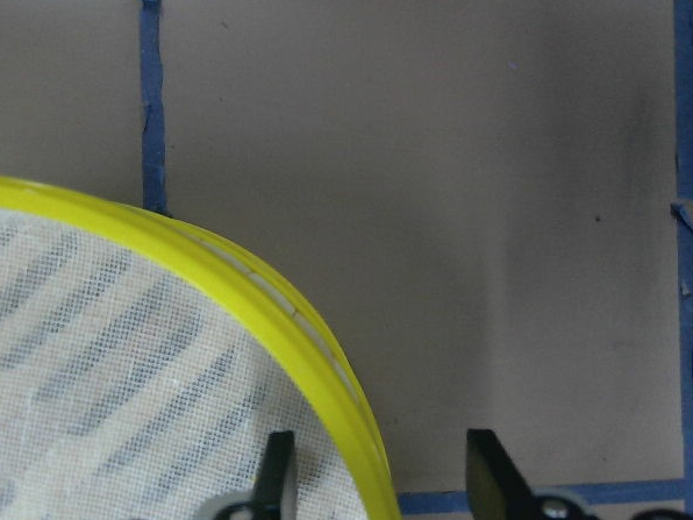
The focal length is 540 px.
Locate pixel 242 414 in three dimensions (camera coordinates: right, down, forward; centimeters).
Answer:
(-3.0, 4.5, 15.6)

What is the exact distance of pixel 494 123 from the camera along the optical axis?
0.244 meters

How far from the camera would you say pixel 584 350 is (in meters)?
0.248

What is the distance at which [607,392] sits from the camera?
24.9 centimetres

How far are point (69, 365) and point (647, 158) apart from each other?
24.9 cm

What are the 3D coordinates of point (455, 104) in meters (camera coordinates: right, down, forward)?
(0.049, -0.070, 0.243)

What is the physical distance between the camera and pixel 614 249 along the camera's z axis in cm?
24.8

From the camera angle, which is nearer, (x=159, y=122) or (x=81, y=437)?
(x=81, y=437)

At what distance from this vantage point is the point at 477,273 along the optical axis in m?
0.245

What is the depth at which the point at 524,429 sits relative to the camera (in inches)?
9.71

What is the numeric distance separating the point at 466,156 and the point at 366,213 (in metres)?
0.052

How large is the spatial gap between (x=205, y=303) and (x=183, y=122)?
115 millimetres

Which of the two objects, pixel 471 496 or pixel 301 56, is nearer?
pixel 471 496

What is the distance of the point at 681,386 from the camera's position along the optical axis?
0.250 meters

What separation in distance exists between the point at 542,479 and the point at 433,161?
0.154 m

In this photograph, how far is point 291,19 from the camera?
239 mm

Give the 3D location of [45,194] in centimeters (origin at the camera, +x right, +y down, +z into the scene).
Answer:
(-7.0, -1.5, 12.5)

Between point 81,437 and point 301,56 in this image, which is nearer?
point 81,437

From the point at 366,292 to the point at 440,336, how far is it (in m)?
0.039

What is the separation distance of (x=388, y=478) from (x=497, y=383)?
0.439 feet

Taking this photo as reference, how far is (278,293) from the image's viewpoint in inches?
5.28
